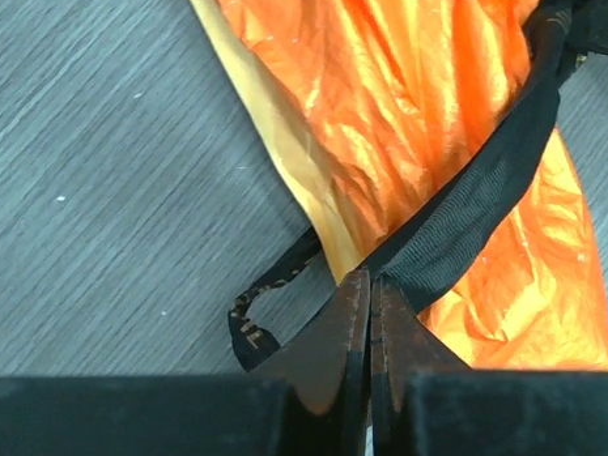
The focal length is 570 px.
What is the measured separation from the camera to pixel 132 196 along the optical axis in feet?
0.688

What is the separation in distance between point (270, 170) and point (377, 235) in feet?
0.190

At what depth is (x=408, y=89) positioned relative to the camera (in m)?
0.167

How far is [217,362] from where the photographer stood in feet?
0.700

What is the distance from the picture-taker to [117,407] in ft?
0.116

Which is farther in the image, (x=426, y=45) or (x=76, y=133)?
(x=76, y=133)

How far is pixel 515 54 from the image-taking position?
16.8 cm

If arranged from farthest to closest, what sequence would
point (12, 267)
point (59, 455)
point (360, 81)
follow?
point (12, 267) → point (360, 81) → point (59, 455)

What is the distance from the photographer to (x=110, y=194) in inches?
8.23

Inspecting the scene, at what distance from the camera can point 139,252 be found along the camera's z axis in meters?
0.210

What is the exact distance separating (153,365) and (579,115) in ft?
0.641

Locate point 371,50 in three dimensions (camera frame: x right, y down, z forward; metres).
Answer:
(0.020, -0.052, 0.164)

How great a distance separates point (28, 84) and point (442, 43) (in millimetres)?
142

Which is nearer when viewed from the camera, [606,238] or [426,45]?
[426,45]

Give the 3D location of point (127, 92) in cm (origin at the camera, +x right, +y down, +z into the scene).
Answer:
(-6.2, -4.8, 20.9)

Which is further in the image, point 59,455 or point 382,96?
point 382,96

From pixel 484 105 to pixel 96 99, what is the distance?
0.134m

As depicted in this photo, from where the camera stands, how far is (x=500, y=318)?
0.171 m

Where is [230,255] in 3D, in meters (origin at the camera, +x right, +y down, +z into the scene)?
(-0.026, 0.010, 0.213)

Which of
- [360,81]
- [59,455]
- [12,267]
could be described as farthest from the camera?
[12,267]

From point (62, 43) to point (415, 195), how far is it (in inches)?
5.30

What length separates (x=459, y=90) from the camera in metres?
0.168

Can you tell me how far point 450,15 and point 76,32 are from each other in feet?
0.426
